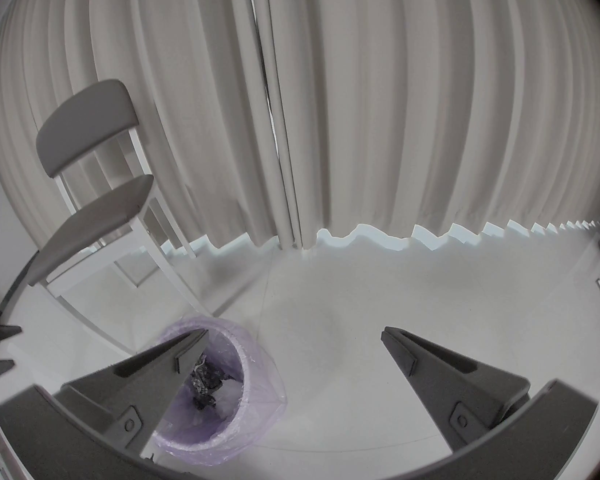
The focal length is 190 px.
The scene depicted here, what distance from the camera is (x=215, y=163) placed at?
620 mm

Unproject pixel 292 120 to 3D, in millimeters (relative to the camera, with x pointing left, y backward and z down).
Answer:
(17, -463, -326)

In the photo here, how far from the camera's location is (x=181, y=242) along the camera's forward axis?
2.451 feet

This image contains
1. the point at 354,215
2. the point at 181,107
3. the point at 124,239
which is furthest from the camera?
the point at 354,215

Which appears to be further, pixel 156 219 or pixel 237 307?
pixel 156 219

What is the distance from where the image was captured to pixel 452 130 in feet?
1.497

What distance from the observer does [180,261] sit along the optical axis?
811mm

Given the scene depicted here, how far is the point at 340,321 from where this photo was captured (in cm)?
53.6

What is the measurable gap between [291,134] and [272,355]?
0.621m

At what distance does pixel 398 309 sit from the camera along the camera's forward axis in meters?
0.537

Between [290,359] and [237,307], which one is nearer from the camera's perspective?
[290,359]

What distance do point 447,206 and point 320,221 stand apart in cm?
50.3

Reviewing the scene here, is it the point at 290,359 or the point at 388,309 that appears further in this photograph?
the point at 388,309

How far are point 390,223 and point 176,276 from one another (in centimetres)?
75.5

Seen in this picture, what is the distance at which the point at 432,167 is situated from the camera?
562mm

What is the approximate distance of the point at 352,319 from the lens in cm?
53.6

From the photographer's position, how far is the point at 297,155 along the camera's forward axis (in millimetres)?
526

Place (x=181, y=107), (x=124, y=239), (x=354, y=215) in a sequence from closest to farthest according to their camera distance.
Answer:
(x=124, y=239) < (x=181, y=107) < (x=354, y=215)

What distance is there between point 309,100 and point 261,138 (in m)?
0.180

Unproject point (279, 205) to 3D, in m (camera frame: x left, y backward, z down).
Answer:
(0.073, -0.650, -0.121)

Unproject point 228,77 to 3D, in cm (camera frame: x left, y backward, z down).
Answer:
(20.6, -42.4, -48.0)

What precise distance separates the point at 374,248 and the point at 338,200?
26.2 centimetres
